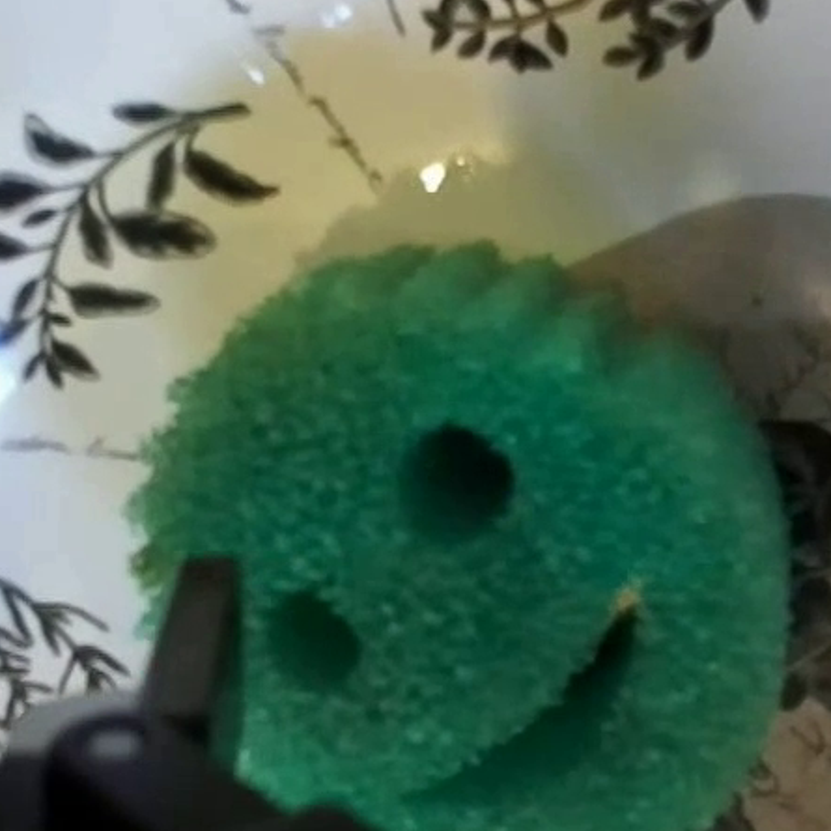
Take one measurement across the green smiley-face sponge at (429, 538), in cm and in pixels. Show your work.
Real size ~ 9.1 cm
Endpoints: (169, 414), (779, 705)
Size in the image = sqrt((779 - 169)**2 + (705 - 414)**2) = 676 px
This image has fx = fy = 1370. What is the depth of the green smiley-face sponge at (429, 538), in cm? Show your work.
Depth = focal length * real size / size in the image = 1370 * 9.1 / 676 = 18.4 cm
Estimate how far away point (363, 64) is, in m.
0.20
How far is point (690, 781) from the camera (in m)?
0.18
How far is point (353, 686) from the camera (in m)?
0.18
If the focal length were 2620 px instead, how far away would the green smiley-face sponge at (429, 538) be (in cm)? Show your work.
Depth = focal length * real size / size in the image = 2620 * 9.1 / 676 = 35.3 cm
